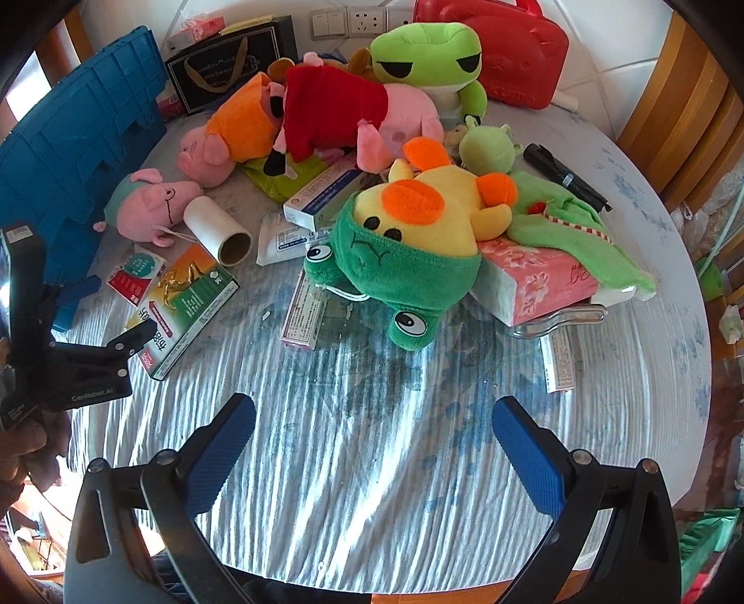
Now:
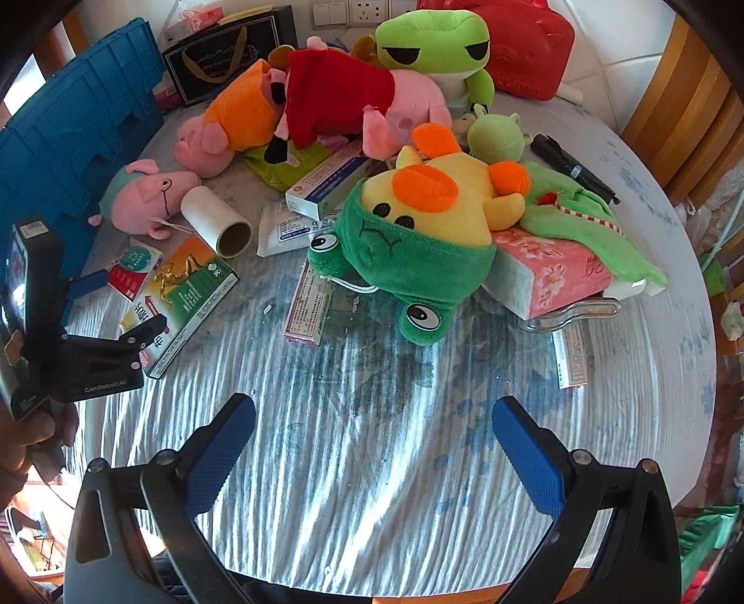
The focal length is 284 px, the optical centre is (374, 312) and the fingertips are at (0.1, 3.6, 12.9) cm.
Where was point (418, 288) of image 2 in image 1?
[406, 296]
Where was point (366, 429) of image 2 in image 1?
[357, 429]
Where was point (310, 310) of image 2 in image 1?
[305, 316]
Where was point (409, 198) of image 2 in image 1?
[397, 212]
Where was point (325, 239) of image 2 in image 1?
[320, 250]
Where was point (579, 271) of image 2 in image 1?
[564, 278]
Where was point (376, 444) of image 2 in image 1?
[368, 444]
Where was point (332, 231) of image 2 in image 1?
[327, 241]
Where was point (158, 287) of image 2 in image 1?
[162, 293]
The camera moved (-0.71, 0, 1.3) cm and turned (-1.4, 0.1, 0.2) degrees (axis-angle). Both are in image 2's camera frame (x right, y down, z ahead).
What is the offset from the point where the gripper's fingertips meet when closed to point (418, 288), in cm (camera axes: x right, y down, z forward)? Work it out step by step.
Match in image 1: (406, 296)
Lens distortion: small
Corrected for the turn = (406, 296) rotated by (1.4, -0.1, -0.2) degrees = (405, 289)
Disparity in x = 405 − 418 = -13 px
Pixels from centre = 405 − 374 = 31 px
Depth = (focal length × move right − pixels from centre × move ahead) ÷ disparity = (284 × (-0.71) − 31 × 1.3) ÷ (-13) = (-201.64 − 40.3) ÷ (-13) = -241.94 ÷ (-13) = 18.6 cm
Right of the camera = (x − centre x) × depth ÷ focal length = (418 − 374) × 18.6 ÷ 284 = 2.9 cm
Down from the camera = (y − centre y) × depth ÷ focal length = (288 − 312) × 18.6 ÷ 284 = -1.6 cm
Offset = (right, down, depth) − fingertips = (2.9, -1.6, 18.6) − (0.1, 3.6, 12.9) = (2.8, -5.2, 5.7) cm
Between the fingers? no
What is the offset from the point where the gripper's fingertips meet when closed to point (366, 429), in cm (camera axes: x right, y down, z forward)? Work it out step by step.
Match in image 1: (357, 429)
Lens distortion: small
Corrected for the turn = (357, 429) rotated by (1.4, -0.1, -0.2) degrees = (357, 421)
Disparity in x = 357 − 366 = -9 px, too small to triangulate
Depth ≈ 20.8 cm
Right of the camera ≈ -0.6 cm
Down from the camera ≈ 9.1 cm
Offset = (right, down, depth) − fingertips = (-0.6, 9.1, 20.8) − (0.1, 3.6, 12.9) = (-0.7, 5.5, 7.9) cm
Between the fingers? no
